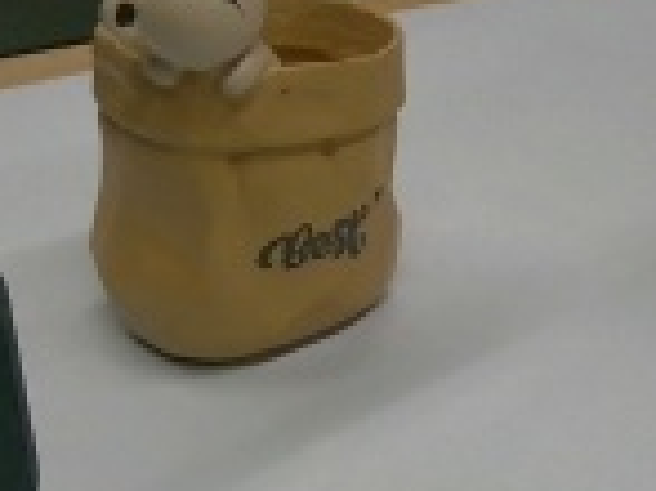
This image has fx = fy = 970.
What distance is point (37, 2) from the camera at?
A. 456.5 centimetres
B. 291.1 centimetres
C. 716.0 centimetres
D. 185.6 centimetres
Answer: D
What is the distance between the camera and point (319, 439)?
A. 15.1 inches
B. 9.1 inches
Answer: B
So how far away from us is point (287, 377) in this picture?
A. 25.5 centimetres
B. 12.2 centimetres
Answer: A
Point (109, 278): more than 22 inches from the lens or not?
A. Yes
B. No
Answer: B
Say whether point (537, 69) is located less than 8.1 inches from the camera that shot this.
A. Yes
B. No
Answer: B
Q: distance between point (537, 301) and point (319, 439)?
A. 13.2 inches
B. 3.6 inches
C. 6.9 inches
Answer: B
